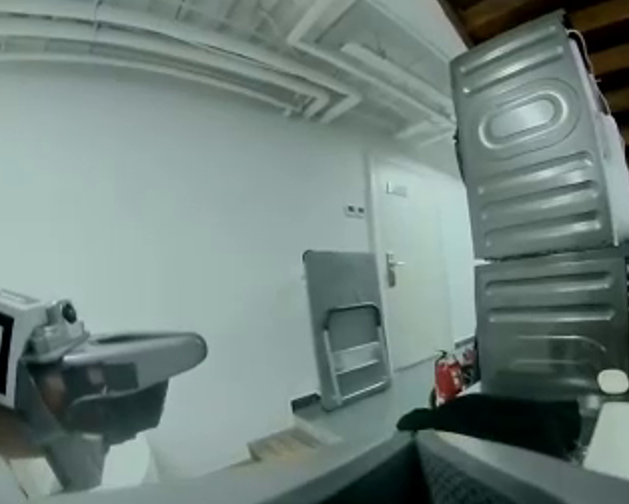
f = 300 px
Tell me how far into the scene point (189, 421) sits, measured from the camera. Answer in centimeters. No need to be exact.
171
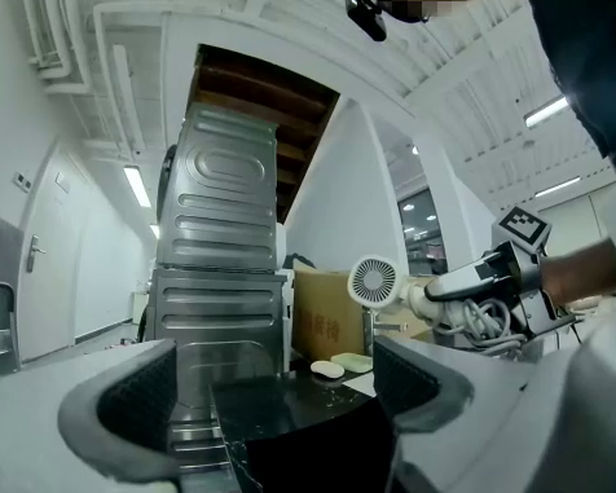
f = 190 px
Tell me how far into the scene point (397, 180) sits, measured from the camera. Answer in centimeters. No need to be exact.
390
